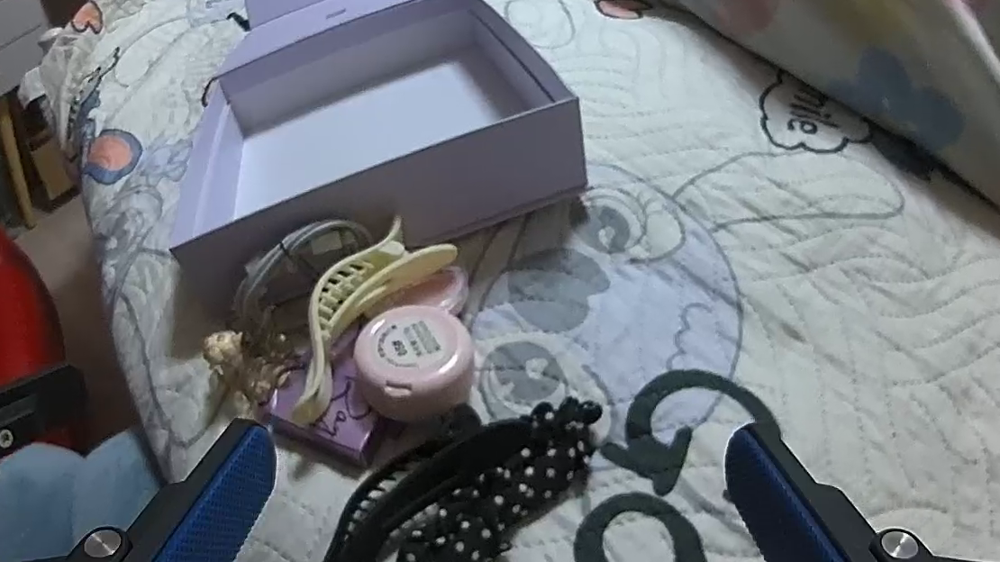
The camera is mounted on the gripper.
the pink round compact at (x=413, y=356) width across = 1.8 inches
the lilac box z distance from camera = 16.4 inches
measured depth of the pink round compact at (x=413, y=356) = 8.4 inches
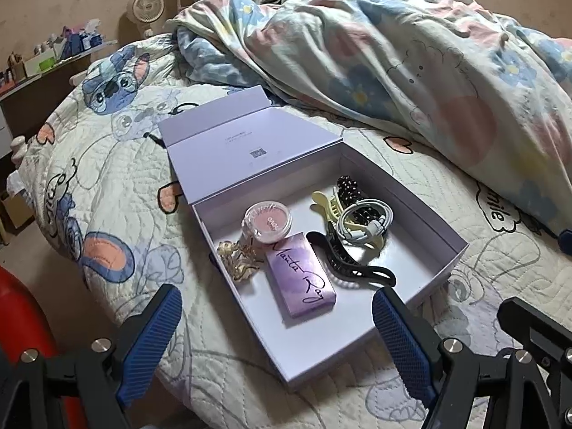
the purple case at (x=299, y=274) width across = 2.0 inches
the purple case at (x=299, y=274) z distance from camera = 11.0 inches
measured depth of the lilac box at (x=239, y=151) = 15.2 inches
